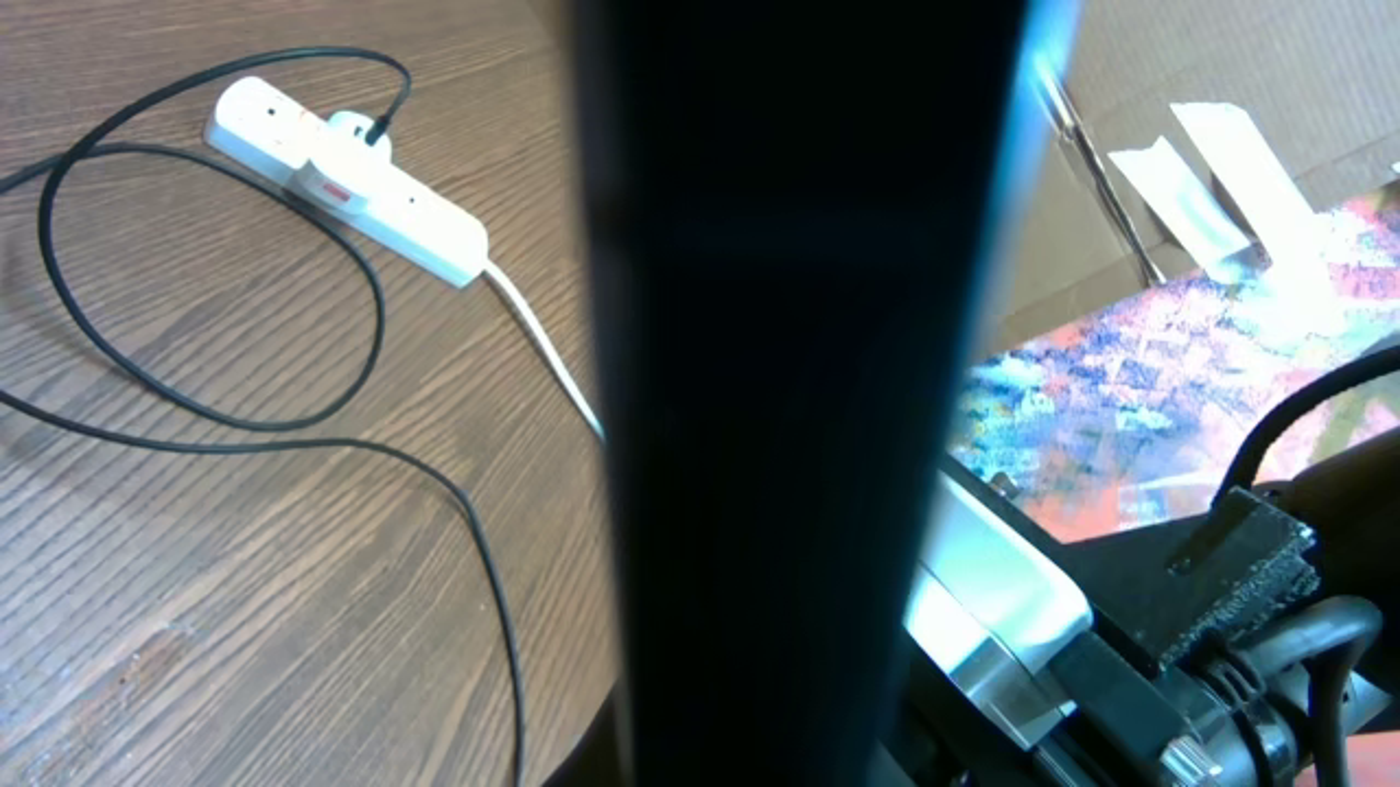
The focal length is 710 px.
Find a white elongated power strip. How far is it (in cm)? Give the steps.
Pixel: (265, 132)
Edge pixels: (333, 214), (370, 150)
Apparent size = √((370 - 333)² + (214 - 150)²) = 74 px
Actual size ≈ 5.2 cm
Depth = focal length · actual size / apparent size = 710 · 5.2 / 74 = 49.9 cm
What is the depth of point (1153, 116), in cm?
76.8
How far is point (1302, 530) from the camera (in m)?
0.100
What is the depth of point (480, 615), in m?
0.485
